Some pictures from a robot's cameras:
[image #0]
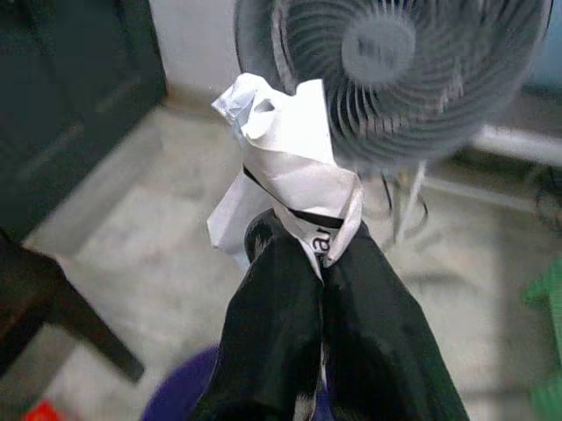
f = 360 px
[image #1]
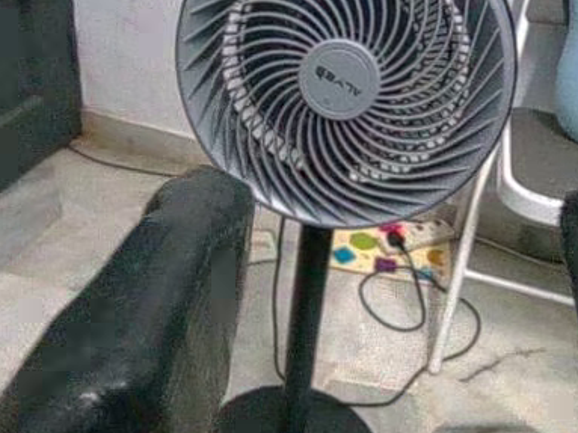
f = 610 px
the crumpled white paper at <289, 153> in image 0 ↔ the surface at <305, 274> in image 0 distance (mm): 22
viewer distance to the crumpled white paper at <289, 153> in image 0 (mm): 66
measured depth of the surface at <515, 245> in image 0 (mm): 939
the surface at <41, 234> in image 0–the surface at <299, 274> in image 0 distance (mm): 1072
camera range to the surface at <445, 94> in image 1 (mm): 433
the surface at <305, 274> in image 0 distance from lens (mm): 62
